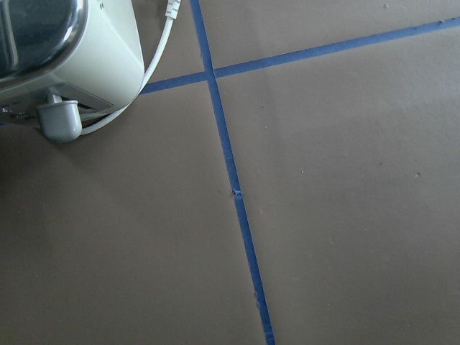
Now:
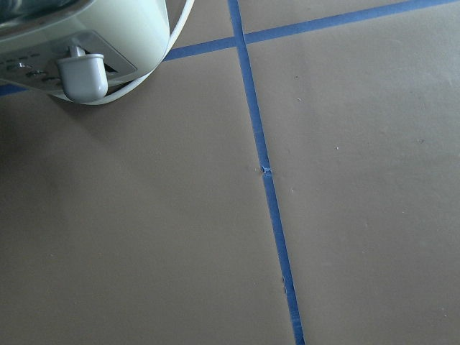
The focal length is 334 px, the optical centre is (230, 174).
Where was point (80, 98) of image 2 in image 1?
[56, 139]
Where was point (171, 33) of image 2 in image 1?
[145, 71]
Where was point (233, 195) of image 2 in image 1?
[206, 217]
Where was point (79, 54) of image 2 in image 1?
[55, 101]
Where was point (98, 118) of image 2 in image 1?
[80, 148]
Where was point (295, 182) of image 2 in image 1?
[264, 203]
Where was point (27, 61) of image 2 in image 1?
[9, 107]
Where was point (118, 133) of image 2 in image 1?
[99, 161]
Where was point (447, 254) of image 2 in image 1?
[408, 267]
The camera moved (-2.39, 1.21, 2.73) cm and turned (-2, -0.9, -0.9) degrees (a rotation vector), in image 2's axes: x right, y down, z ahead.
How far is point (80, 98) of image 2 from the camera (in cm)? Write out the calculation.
In image 1: (56, 139)
Lens distortion: small
Without the rotation = (56, 139) rotated by (2, 0.9, 0.9) degrees = (63, 125)
Parallax in y = 125 - 98 = 27 px
Pixels from centre = 125 - 174 = -49 px
Depth = (focal length * move down - pixels from centre * move ahead) / parallax = (334 * 1.21 - (-49) * 2.73) / 27 = (404.14 - (-133.77)) / 27 = 537.91 / 27 = 19.9 cm
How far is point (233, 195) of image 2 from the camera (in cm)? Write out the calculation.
In image 1: (206, 217)
Lens distortion: small
Without the rotation = (206, 217) rotated by (2, 0.9, 0.9) degrees = (211, 205)
Parallax in x = 211 - 233 = -22 px
Pixels from centre = 211 - 230 = -19 px
Depth = (focal length * move right - pixels from centre * move ahead) / parallax = (334 * (-2.39) - (-19) * 2.73) / (-22) = (-798.26 - (-51.87)) / (-22) = -746.39 / (-22) = 33.9 cm
